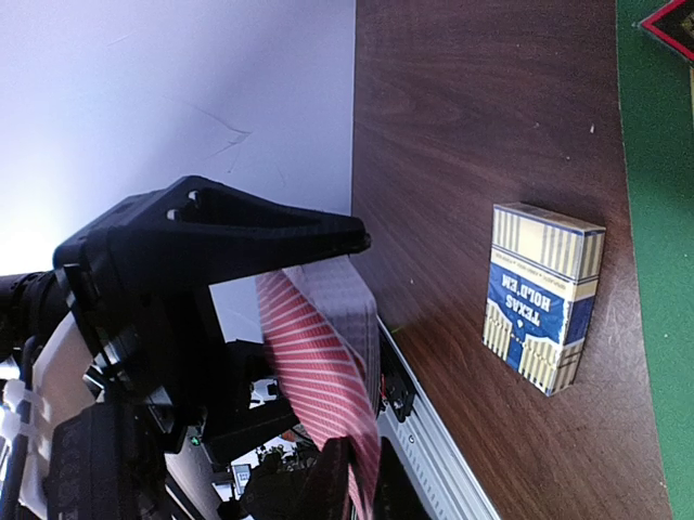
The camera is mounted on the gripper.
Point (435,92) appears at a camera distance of 271 mm.
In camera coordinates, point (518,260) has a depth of 183 mm.
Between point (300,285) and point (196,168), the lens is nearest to point (300,285).
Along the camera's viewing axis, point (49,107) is 374 mm out.
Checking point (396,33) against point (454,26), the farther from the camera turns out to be point (396,33).
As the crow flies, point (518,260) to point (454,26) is 176 mm.
